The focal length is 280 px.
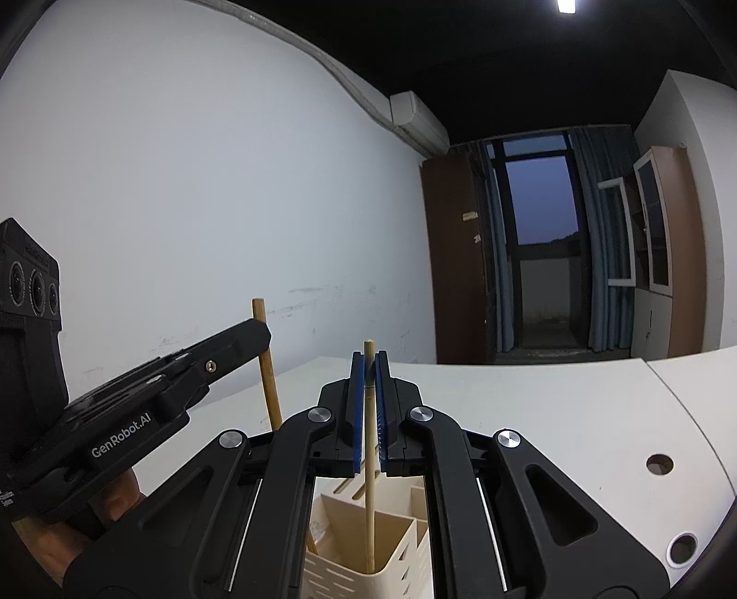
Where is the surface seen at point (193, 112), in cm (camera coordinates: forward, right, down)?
(69.3, -60.7, -62.4)

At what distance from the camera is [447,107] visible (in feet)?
7.447

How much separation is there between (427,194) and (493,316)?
122.6 cm

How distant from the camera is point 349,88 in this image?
1.439 m

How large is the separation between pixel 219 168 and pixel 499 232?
2.776 m

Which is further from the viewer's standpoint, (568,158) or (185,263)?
(568,158)

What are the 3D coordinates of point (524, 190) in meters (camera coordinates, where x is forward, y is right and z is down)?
(2.652, 1.740, -1.124)

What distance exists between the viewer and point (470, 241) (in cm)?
207.9

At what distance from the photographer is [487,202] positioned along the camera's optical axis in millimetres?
2572

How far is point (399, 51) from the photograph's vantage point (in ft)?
5.232

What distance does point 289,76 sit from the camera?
1.054m

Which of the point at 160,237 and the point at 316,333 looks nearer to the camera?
the point at 160,237

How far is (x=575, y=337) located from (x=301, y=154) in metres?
3.109

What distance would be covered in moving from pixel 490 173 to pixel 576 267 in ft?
4.646

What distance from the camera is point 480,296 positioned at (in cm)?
208.9

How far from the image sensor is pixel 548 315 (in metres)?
2.678

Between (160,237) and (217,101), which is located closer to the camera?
(160,237)
